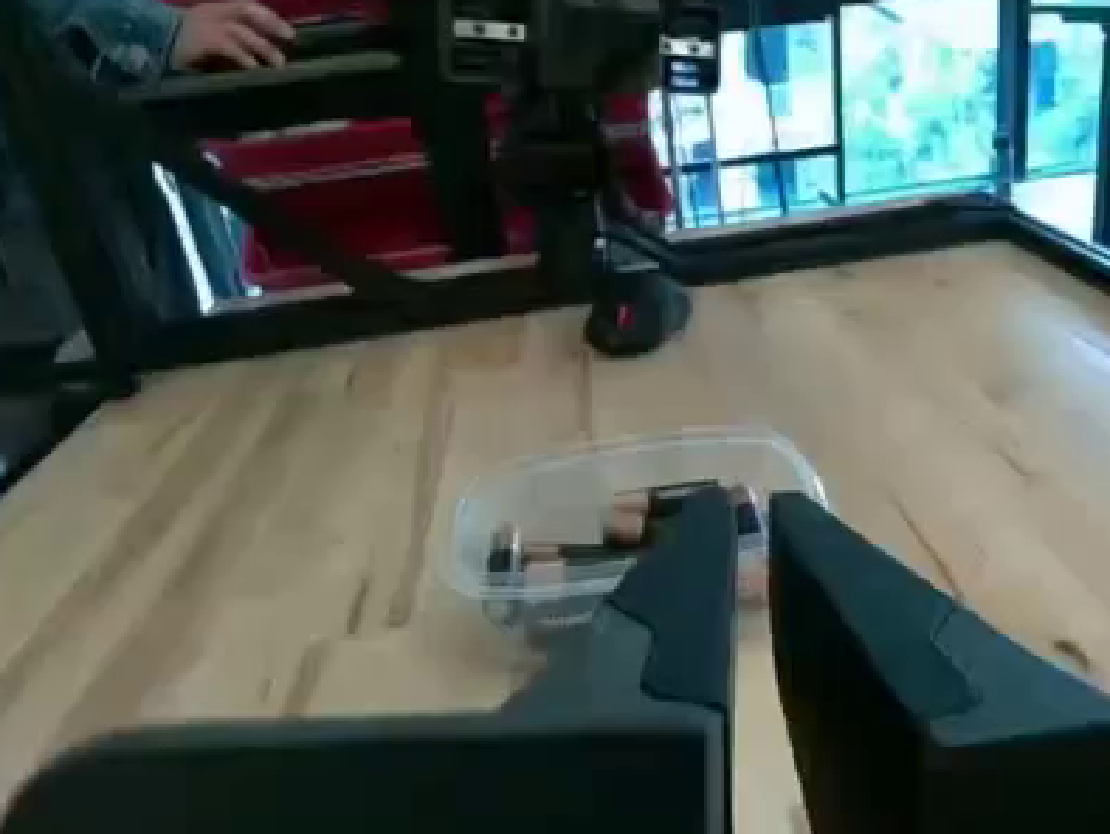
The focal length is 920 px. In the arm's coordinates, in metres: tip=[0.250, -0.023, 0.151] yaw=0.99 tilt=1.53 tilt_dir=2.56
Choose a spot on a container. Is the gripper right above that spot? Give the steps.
Container: at (547, 491)
Going straight down, the gripper lands: below the image
Error right in the image ≈ -0.091 m
Error up in the image ≈ 0.305 m
Image right, in the arm's axes = (cos(yaw), sin(yaw)) = (cos(0.99), sin(0.99)) = (0.549, 0.836)
Image up, in the arm's axes = (-sin(yaw), cos(yaw)) = (-0.836, 0.549)
Move = error right × image right + error up × image up = -0.091 × (0.549, 0.836) + 0.305 × (-0.836, 0.549) = (-0.305, 0.091) m
Goal = tip + move = (0.250, -0.023) + (-0.305, 0.091) = (-0.055, 0.068) m
Length of the move = √((-0.305)² + 0.091²) = 0.318 m
Lined up (within 0.02 m)? 0.318 ≥ 0.02, so no
